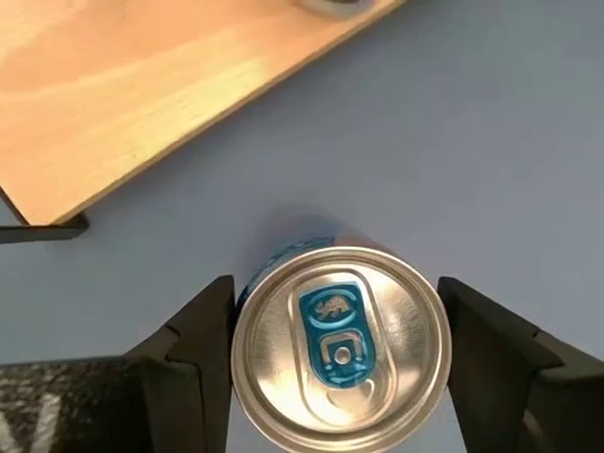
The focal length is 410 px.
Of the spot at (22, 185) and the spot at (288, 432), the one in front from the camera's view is the spot at (288, 432).
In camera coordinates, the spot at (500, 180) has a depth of twenty-seven centimetres.
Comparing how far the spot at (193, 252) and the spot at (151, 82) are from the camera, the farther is the spot at (193, 252).
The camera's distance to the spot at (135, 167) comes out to eighteen centimetres.
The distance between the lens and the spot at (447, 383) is nine centimetres.
